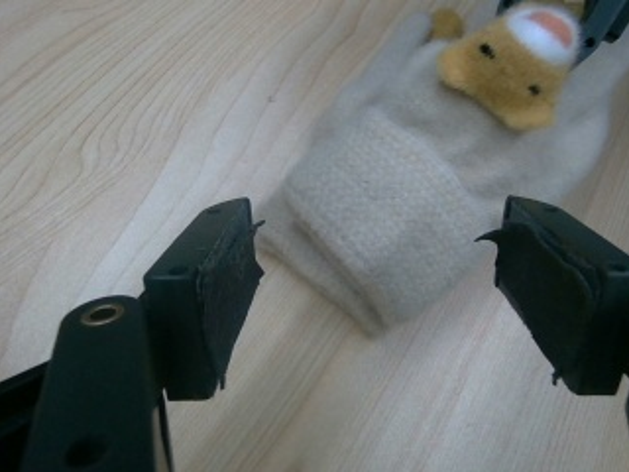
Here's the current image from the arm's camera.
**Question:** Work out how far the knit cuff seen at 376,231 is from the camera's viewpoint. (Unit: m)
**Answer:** 0.165

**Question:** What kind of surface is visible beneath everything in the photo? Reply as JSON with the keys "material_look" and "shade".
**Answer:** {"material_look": "wood grain", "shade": "light"}

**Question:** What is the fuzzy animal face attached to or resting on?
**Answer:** The pale knitted glove-like item

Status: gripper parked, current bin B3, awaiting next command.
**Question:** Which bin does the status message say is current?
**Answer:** The status message says the current bin is B3.

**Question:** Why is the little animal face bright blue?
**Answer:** The little animal face isn't blue; it's a golden yellow-brown with a white and pink patch.

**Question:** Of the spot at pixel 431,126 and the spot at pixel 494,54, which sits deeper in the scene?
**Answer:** spot at pixel 431,126

